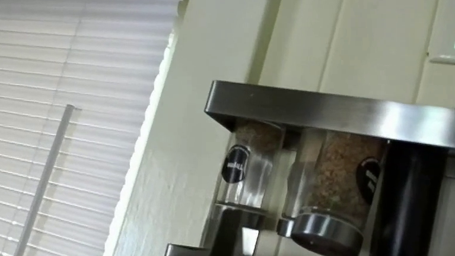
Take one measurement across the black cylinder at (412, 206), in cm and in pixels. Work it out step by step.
Actual size ≈ 3.7 cm
Endpoints: (379, 201), (436, 210)
Size in the image = √((436 - 379)² + (210 - 201)²) = 58 px
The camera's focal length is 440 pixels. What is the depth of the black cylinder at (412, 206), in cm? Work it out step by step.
Distance from the camera = focal length · actual size / size in the image = 440 · 3.7 / 58 = 28.1 cm
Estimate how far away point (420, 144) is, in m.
0.269
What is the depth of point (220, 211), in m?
0.346
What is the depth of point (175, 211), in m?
0.392
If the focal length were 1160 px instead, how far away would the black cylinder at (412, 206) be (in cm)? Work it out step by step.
Distance from the camera = focal length · actual size / size in the image = 1160 · 3.7 / 58 = 74.0 cm
